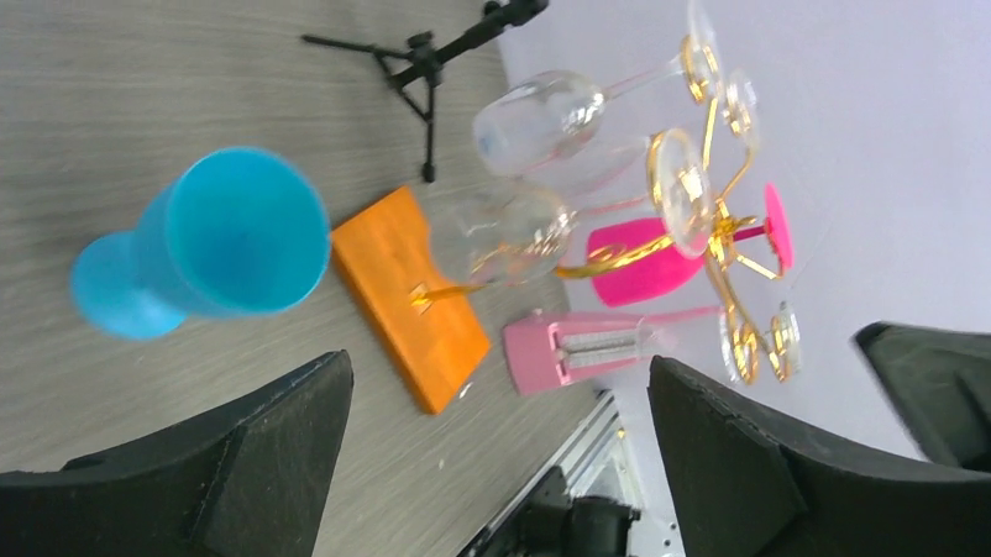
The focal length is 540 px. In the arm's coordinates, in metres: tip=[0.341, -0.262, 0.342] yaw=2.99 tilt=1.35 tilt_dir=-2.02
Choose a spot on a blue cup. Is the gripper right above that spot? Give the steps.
Blue cup: at (221, 256)
Spot straight below the gripper: (96, 428)
Offset right in the picture ~ 0.019 m
Offset up in the picture ~ 0.100 m
Picture right, in the arm's axes = (cos(yaw), sin(yaw)) = (cos(2.99), sin(2.99)) = (-0.989, 0.151)
Picture up, in the arm's axes = (-sin(yaw), cos(yaw)) = (-0.151, -0.989)
Move = offset right * picture right + offset up * picture up = 0.019 * (-0.989, 0.151) + 0.100 * (-0.151, -0.989) = (-0.034, -0.096) m
New position = tip + move = (0.341, -0.262) + (-0.034, -0.096) = (0.307, -0.358) m
Length of the move = sqrt((-0.034)**2 + (-0.096)**2) = 0.102 m
Lined up (within 0.02 m)? 0.102 >= 0.02, so no
